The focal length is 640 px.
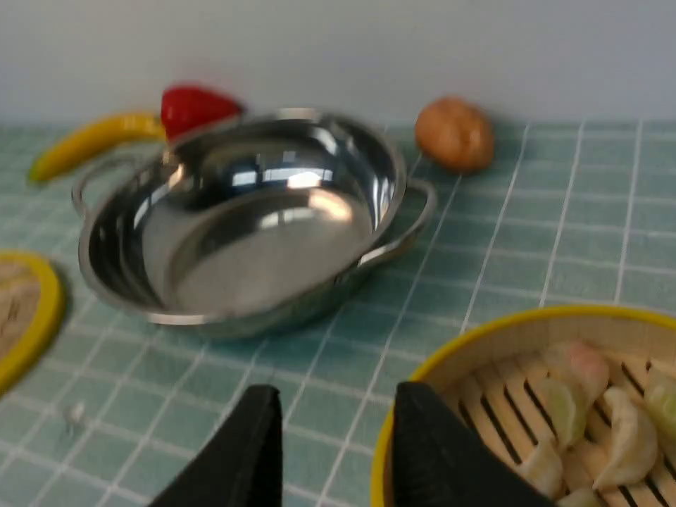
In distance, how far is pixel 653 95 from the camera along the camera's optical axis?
1.866 feet

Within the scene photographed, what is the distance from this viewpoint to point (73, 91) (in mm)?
794

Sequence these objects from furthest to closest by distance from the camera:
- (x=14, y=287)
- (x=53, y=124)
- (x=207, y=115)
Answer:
(x=53, y=124) > (x=207, y=115) > (x=14, y=287)

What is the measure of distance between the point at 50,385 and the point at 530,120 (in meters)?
0.492

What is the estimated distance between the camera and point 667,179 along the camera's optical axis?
21.39 inches

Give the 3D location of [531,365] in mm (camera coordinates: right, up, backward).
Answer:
(117, -68, -392)

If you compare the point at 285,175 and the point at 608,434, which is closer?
the point at 608,434

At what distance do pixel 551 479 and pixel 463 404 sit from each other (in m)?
0.074

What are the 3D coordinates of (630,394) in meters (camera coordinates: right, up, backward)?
(0.165, -0.080, -0.368)

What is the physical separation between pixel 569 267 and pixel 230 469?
465mm

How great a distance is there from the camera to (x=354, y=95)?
0.669 m

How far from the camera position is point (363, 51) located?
624mm

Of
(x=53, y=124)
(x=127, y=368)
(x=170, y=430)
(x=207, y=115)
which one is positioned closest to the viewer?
(x=170, y=430)

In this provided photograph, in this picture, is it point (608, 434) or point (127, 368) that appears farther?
point (127, 368)

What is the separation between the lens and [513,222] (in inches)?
21.53

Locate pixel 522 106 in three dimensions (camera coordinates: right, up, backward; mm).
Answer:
(174, 139, -616)

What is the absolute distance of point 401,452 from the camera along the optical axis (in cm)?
10.7

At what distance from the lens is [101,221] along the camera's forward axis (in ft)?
1.682

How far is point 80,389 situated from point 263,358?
150 millimetres

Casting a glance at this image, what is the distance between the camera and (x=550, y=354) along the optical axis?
394 mm

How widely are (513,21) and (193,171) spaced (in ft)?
1.019

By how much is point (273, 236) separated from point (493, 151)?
0.709 ft

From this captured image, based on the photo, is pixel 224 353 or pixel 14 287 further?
pixel 14 287
